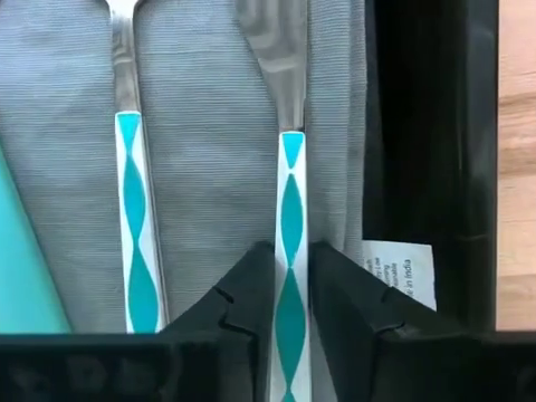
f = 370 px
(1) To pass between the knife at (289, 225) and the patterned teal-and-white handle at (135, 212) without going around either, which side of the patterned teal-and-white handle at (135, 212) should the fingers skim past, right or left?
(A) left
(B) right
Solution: (B) right
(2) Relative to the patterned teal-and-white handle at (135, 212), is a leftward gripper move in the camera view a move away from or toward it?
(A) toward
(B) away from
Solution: (A) toward
